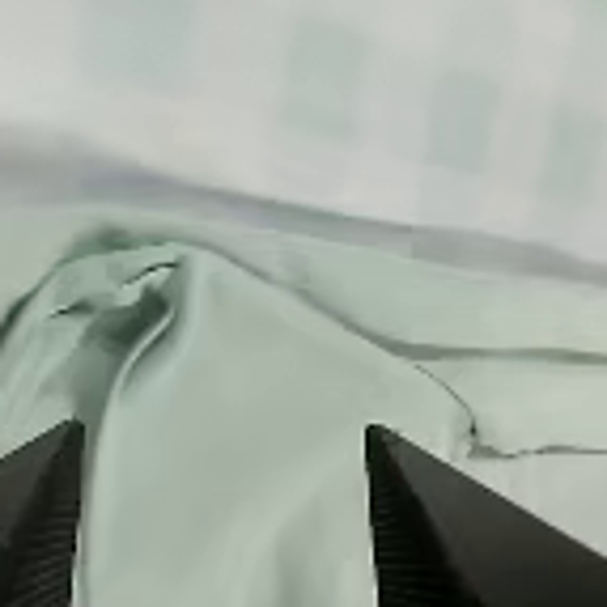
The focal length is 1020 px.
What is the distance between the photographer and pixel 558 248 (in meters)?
0.47

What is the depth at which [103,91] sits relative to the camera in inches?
11.85

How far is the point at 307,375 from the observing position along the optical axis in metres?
0.39

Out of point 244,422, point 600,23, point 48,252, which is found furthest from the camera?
point 600,23

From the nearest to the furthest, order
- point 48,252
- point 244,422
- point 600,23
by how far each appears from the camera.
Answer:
point 48,252
point 244,422
point 600,23

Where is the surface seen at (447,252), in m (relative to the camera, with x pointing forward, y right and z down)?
(0.424, 0.059, -0.021)

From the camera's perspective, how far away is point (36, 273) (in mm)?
300

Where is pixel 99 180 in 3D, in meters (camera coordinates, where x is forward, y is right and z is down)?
(0.308, -0.062, -0.038)

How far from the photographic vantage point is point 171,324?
1.114 ft

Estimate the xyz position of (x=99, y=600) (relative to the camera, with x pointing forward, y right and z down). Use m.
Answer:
(0.351, -0.071, 0.103)

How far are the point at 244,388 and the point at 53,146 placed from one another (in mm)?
119

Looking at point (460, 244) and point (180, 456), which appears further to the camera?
point (460, 244)

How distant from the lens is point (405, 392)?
429 mm

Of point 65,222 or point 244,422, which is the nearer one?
point 65,222

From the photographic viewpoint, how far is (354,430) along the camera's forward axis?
414mm

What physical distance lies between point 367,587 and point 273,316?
0.472 ft

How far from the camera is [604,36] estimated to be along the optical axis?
18.02 inches

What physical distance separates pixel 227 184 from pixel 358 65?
68 millimetres

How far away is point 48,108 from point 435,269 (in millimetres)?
187

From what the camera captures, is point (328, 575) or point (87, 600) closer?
point (87, 600)

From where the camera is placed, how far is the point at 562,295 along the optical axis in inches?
19.16

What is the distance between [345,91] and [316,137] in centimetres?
2.0

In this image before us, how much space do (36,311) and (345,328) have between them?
0.14 metres
